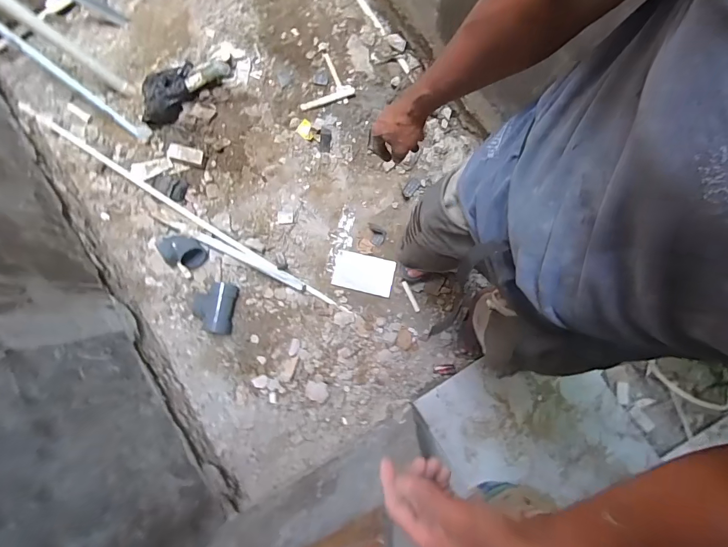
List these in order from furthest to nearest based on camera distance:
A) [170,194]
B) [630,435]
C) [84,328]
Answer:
[170,194] > [630,435] > [84,328]

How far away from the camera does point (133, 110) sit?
5.323 ft

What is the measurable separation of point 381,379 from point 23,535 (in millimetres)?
984

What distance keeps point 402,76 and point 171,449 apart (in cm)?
156.1

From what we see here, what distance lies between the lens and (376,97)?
5.247 feet

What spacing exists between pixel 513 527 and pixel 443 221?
40.1 cm

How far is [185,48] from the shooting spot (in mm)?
1672

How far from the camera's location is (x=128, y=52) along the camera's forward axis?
167.7cm

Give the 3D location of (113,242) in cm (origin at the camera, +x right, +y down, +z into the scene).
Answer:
(-102.1, -12.4, 160.4)

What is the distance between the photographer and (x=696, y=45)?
0.170 meters

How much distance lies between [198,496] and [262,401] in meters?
0.356

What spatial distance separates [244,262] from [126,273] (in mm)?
495

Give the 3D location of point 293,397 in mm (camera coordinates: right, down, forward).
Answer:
(-256, 449, 1427)

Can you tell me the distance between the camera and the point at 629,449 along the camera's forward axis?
4.415 feet

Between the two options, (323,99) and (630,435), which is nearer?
(630,435)

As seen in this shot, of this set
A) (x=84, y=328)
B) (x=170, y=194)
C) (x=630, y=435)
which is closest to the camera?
(x=84, y=328)

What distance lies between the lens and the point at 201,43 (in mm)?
1687

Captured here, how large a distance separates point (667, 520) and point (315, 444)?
1234 millimetres

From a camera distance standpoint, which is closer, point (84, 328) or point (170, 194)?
point (84, 328)

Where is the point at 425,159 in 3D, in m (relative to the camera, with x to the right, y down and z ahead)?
(0.233, -0.428, 1.486)

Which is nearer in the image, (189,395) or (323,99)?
(189,395)

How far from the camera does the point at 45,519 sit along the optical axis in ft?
2.579

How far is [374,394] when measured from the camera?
1.417 m
